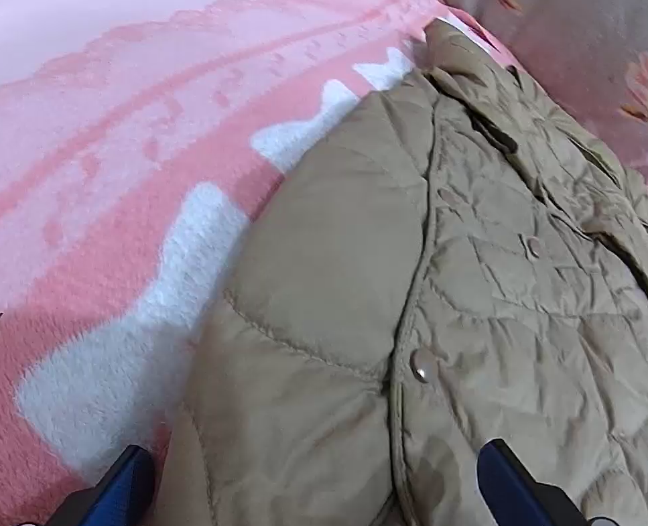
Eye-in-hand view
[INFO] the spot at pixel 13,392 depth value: 3.4 inches
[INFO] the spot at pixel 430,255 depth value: 6.3 inches
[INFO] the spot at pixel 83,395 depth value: 3.7 inches
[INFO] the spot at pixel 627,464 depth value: 5.6 inches
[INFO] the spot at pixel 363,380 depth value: 4.5 inches
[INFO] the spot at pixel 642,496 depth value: 5.2 inches
